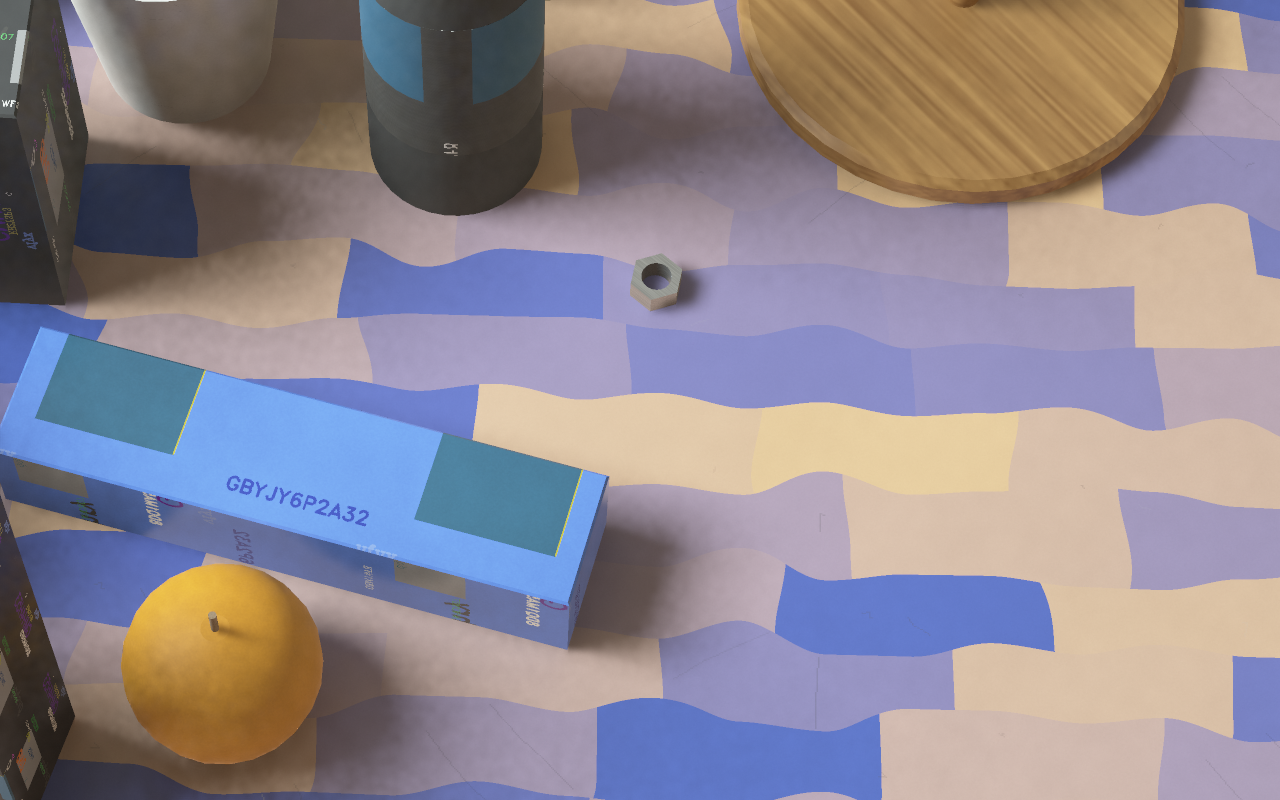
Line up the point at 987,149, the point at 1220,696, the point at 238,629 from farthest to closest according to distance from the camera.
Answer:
the point at 987,149
the point at 1220,696
the point at 238,629

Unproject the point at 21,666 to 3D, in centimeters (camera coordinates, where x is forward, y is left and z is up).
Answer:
(92.1, 18.0, -7.8)

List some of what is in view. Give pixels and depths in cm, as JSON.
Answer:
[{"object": "nut", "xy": [659, 269], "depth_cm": 107.7}]

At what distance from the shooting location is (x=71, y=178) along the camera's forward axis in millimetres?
1065

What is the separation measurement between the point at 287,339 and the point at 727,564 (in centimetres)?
16.8

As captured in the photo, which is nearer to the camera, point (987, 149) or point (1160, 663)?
point (1160, 663)

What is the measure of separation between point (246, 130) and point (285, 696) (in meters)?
0.233

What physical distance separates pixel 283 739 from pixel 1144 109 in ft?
1.230

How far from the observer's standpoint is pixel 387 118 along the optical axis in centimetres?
104.8

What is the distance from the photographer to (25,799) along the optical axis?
96.9cm

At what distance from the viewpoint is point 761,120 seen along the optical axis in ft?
3.642

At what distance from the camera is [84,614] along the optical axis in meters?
1.017

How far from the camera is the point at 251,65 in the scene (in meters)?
1.084

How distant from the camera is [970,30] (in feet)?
3.653

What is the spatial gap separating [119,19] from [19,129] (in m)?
0.078

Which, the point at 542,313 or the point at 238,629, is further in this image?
the point at 542,313

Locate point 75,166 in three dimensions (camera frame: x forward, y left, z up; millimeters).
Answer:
(1071, 191, 79)

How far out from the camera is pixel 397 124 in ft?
3.431
